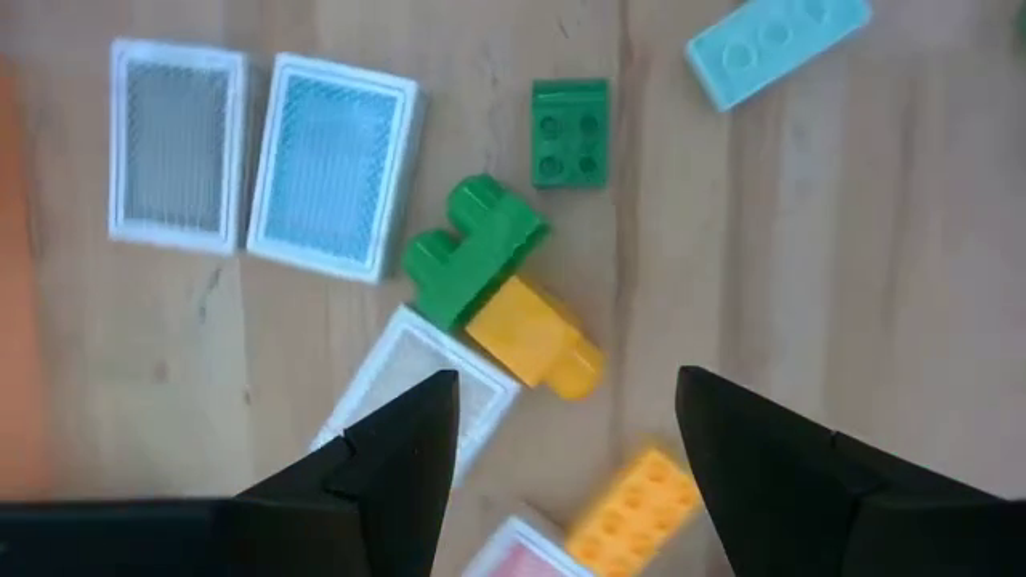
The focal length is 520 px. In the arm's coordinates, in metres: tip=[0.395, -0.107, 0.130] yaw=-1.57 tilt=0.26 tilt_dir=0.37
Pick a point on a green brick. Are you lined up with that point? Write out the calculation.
Green brick: at (473, 254)
Spot straight below the gripper: (568, 311)
Error right in the picture ≈ -0.039 m
Error up in the picture ≈ 0.024 m
Picture right, in the arm's axes = (cos(yaw), sin(yaw)) = (cos(-1.57), sin(-1.57)) = (0.001, -1.000)
Picture up, in the arm's axes = (-sin(yaw), cos(yaw)) = (1.000, 0.001)
Move = error right × picture right + error up × picture up = -0.039 × (0.001, -1.000) + 0.024 × (1.000, 0.001) = (0.024, 0.039) m
Target = tip + move = (0.395, -0.107) + (0.024, 0.039) = (0.419, -0.068) m
Length of the move = √(0.024² + 0.039²) = 0.046 m
Lined up (within 0.02 m)? 0.046 ≥ 0.02, so no
